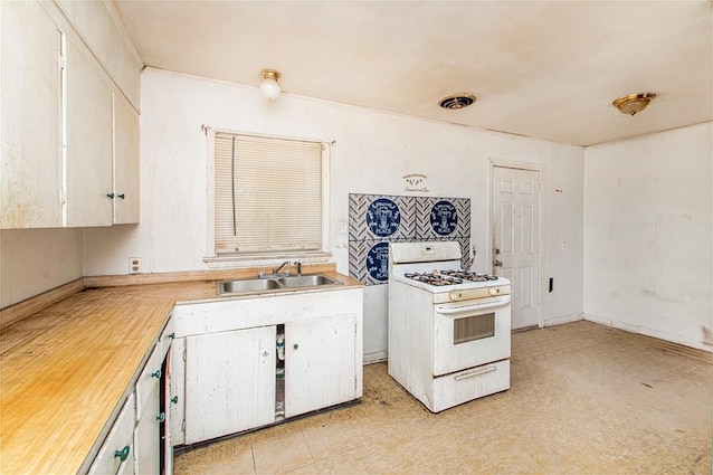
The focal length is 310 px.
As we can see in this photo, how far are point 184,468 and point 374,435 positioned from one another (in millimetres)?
1122

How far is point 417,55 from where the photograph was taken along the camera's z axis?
6.87 ft

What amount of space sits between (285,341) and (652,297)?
4369 mm

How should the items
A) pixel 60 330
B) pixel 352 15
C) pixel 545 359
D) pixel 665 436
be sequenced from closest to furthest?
pixel 60 330, pixel 352 15, pixel 665 436, pixel 545 359

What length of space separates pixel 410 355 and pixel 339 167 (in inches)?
69.9

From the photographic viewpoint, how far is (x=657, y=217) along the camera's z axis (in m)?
3.72

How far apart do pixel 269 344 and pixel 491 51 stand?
94.4 inches

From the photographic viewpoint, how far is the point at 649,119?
10.7ft

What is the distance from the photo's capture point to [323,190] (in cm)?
285

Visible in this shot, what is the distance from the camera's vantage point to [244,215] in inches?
101

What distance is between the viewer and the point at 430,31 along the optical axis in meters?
1.85

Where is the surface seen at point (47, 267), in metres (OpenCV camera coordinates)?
(-1.71, 0.17, 1.73)

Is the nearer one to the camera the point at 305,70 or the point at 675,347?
the point at 305,70

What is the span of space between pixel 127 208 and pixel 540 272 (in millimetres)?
4425

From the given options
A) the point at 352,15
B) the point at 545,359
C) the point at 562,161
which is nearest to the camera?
the point at 352,15

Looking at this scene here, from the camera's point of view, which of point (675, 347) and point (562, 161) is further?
point (562, 161)

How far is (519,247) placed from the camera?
3.95 meters

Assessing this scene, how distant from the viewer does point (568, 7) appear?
1.62 metres

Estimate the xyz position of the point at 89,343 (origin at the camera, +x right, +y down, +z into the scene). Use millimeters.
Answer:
(-1055, 420, 1241)

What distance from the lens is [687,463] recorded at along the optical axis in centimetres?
179

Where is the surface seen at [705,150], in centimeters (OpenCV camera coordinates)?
(374, -93, 335)

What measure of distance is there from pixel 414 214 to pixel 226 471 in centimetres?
255

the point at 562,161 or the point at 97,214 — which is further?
the point at 562,161
